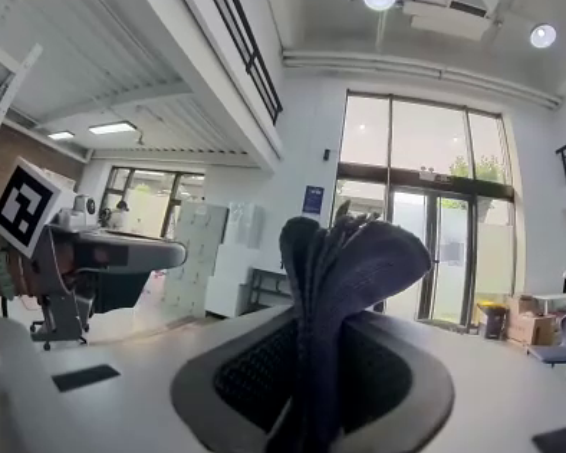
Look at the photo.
- estimated depth of pixel (427, 236) (m): 3.01
- distance pixel (282, 6) to pixel (513, 262) (m): 5.87
- 3D dist pixel (434, 204) to pixel (427, 236) (m): 0.55
- depth reading for pixel (175, 238) (m): 3.39
